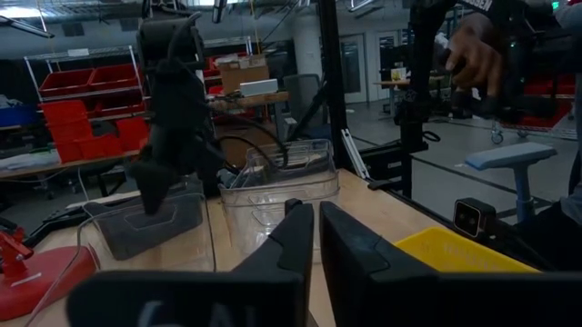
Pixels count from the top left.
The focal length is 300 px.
Depth of the spot at <103, 32> from the viewer? Roughly is fine. Answer: roughly 4.3 m
Need depth of the spot at <182, 15> from the camera. Roughly is fine. Answer: roughly 0.4 m
How far from the camera would you say the spot at <78, 20> is? Roughly is fine. Answer: roughly 4.2 m
Estimate the distance between the camera and the spot at <367, 43>. Roughly is fine. Answer: roughly 4.6 m
